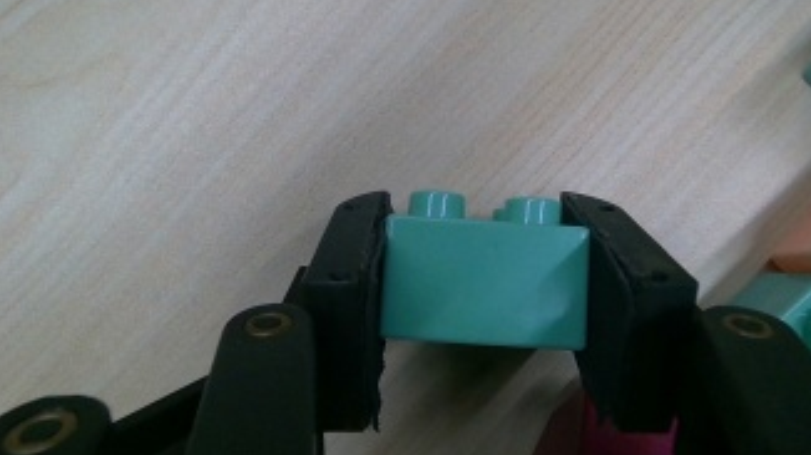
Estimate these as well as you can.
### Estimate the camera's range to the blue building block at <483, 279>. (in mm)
83 millimetres.

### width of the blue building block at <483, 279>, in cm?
1.9 centimetres.

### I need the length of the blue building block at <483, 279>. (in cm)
3.1 centimetres.

